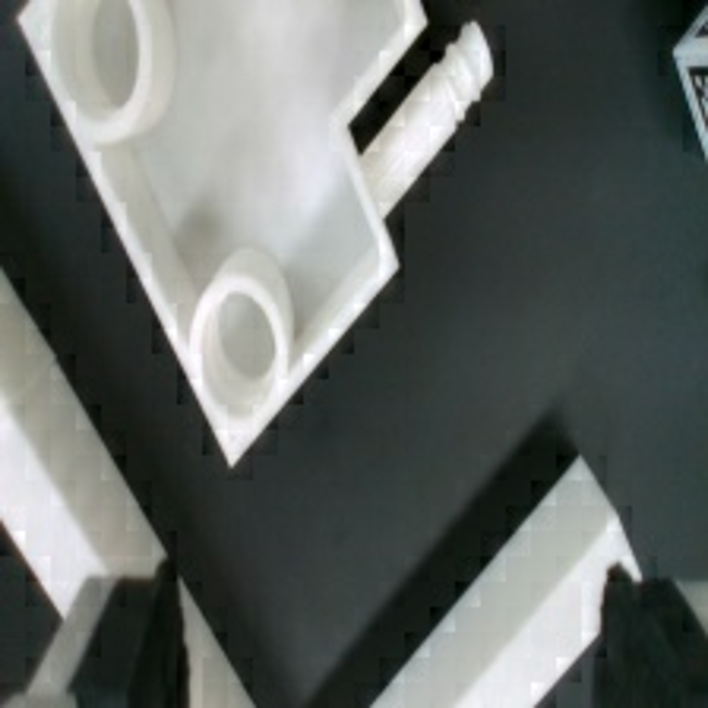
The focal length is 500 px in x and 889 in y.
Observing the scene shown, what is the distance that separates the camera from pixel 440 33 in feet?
0.595

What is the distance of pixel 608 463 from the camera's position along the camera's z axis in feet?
0.700

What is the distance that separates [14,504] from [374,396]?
133mm

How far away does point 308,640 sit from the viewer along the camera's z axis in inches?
8.77

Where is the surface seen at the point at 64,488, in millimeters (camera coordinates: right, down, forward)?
(-106, 28, 181)

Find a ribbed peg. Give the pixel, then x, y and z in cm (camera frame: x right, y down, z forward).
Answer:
(431, 96), at (2.5, -4.8, 16.9)

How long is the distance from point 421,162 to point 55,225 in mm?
137

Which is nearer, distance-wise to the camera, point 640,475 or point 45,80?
point 45,80

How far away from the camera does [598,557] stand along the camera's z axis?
184 mm

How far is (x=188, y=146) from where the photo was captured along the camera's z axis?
0.184m

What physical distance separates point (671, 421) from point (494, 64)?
115mm

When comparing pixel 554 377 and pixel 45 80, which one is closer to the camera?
pixel 45 80

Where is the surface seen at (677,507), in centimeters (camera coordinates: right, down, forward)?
(13.9, 3.9, 21.8)

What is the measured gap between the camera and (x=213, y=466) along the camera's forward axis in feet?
0.680

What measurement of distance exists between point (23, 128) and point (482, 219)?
0.171 meters

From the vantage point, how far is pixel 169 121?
0.182m

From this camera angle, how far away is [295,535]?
0.214 meters
